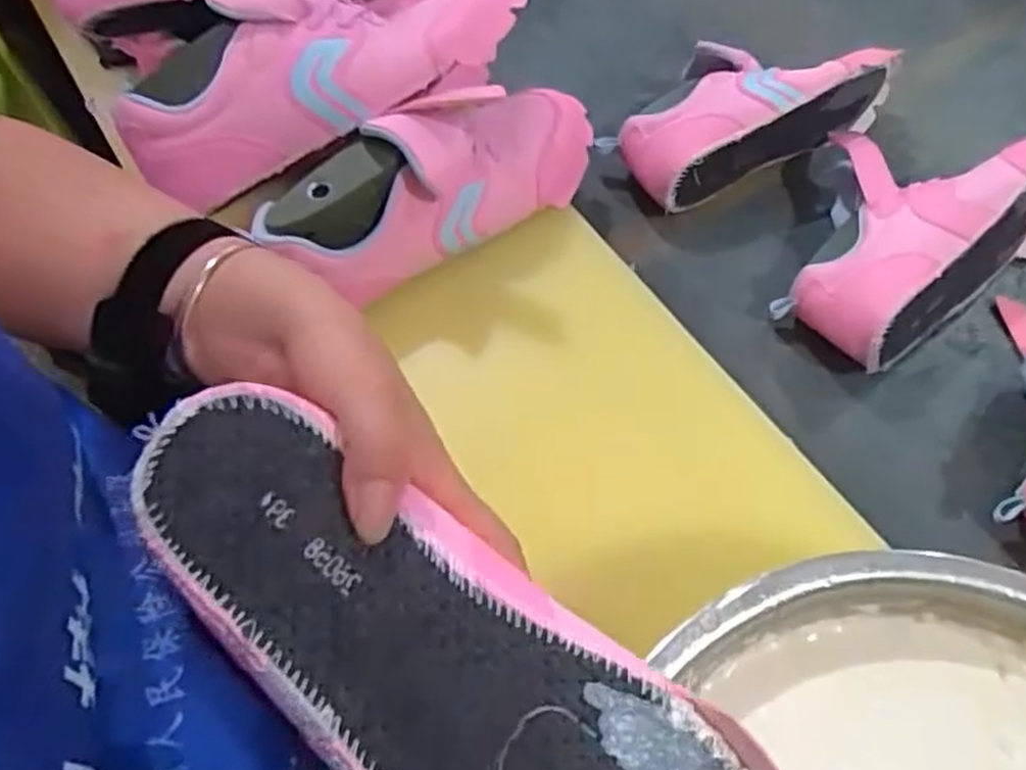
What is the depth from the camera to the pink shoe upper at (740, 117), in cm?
67.3
